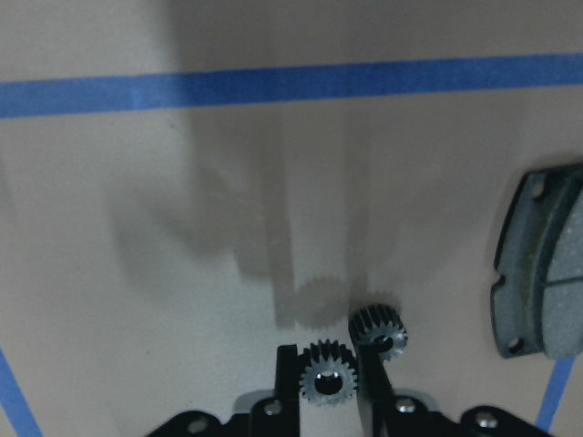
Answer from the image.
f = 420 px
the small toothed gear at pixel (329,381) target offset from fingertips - 0.001 metres right, 0.002 metres down, 0.004 metres back
